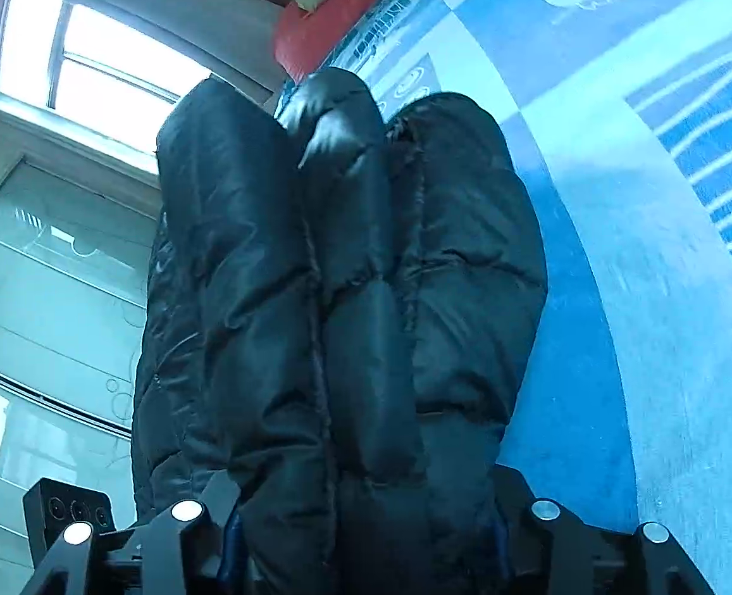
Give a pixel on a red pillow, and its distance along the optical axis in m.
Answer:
(319, 19), 1.049 m

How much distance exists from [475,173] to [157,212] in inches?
106.53

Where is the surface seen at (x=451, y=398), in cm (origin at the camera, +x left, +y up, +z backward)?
(-1.9, -2.3, -8.5)

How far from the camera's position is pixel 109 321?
1982 mm

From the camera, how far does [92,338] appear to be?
1872 mm

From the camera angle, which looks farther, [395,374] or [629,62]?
[629,62]

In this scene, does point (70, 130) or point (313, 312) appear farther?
point (70, 130)

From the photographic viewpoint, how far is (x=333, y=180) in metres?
0.100

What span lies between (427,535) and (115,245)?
271.3cm

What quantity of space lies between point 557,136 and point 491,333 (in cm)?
9.2

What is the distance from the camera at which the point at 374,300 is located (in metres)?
0.085

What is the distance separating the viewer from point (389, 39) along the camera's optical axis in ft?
1.517

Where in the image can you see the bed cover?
[716, 310]

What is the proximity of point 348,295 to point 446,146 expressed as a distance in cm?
5.9

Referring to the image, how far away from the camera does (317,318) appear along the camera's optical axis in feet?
0.294

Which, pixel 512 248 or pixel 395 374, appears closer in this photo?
pixel 395 374

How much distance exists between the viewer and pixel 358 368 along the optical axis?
0.081m

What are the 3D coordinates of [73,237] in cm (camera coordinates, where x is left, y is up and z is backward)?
(186.9, 44.3, -198.3)

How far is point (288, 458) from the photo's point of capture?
75 mm
